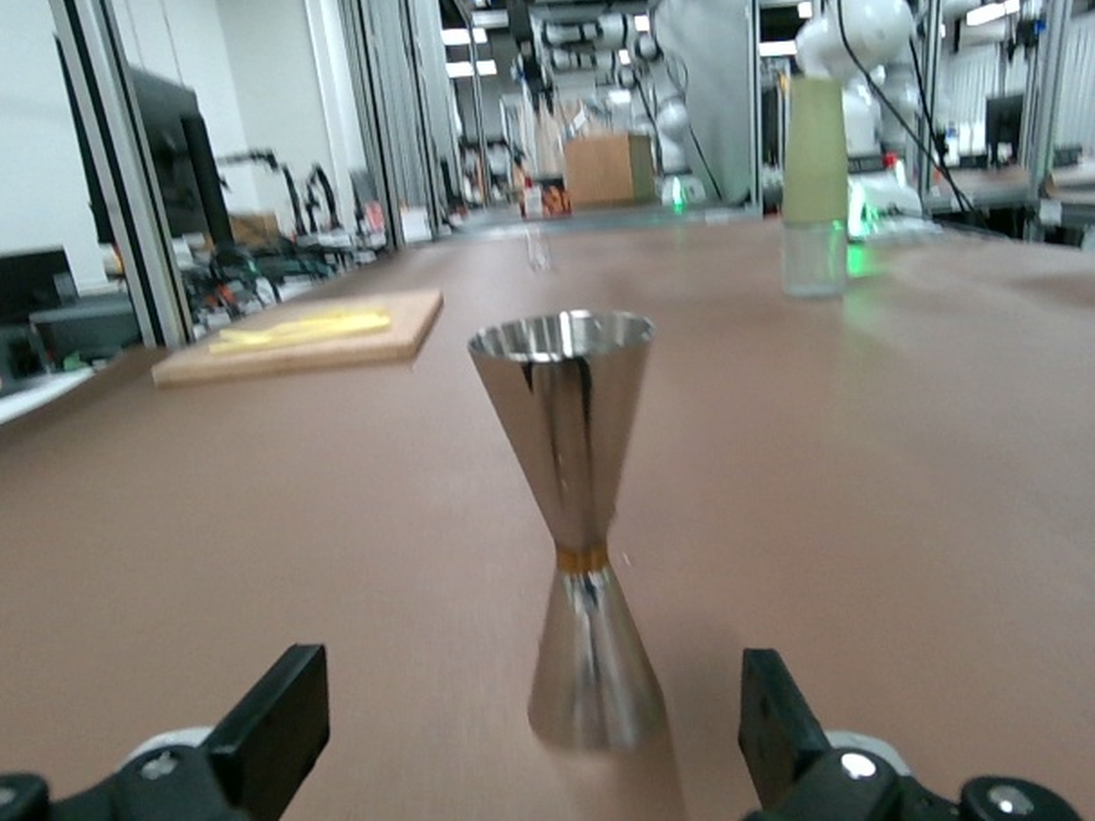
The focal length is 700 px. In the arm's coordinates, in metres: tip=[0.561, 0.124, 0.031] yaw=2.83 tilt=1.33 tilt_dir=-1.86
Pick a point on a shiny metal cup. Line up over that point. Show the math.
Shiny metal cup: at (561, 374)
Spot straight below the gripper: (560, 803)
Error right in the image ≈ 0.011 m
Error up in the image ≈ 0.033 m
Image right, in the arm's axes = (cos(yaw), sin(yaw)) = (cos(2.83), sin(2.83)) = (-0.952, 0.307)
Image up, in the arm's axes = (-sin(yaw), cos(yaw)) = (-0.307, -0.952)
Move = error right × image right + error up × image up = 0.011 × (-0.952, 0.307) + 0.033 × (-0.307, -0.952) = (-0.021, -0.028) m
Goal = tip + move = (0.561, 0.124) + (-0.021, -0.028) = (0.540, 0.096) m
Length of the move = √((-0.021)² + (-0.028)²) = 0.035 m
Lined up to begin with (within 0.02 m)? 0.035 ≥ 0.02, so no
